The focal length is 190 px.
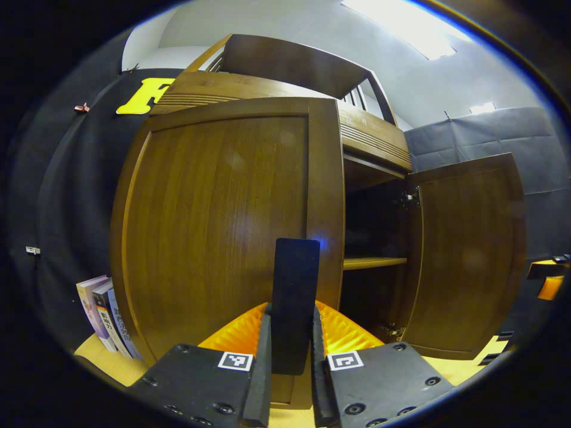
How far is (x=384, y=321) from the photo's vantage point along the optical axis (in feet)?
1.23

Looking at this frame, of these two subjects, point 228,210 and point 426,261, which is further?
point 426,261

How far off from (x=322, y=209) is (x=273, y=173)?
0.199 ft

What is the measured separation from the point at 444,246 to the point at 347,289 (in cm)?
36.8

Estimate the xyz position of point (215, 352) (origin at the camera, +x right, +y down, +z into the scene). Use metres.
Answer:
(-0.033, 0.071, 0.060)

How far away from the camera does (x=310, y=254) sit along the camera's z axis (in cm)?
12.0

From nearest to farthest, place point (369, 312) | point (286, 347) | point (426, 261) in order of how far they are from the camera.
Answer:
1. point (286, 347)
2. point (426, 261)
3. point (369, 312)

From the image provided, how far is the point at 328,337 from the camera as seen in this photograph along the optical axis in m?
0.08

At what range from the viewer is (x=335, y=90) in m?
0.65

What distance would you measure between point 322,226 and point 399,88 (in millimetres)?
2598

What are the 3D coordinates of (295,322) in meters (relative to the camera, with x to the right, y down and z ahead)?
(0.006, 0.084, 0.110)

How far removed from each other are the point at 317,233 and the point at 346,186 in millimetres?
421

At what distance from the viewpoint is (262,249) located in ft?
0.55

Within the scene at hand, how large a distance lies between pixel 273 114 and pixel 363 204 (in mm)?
437

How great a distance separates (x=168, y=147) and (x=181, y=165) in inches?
1.77

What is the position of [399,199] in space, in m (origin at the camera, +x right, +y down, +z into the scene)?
(0.278, -0.042, 0.405)

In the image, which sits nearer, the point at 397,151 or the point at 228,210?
the point at 228,210

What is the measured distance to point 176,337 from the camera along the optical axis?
0.15 meters

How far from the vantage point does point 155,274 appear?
0.17m

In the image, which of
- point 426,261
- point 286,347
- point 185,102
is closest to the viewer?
point 286,347

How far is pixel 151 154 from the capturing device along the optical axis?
0.633 ft

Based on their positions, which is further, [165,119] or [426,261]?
[426,261]

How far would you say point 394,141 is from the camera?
0.38 meters
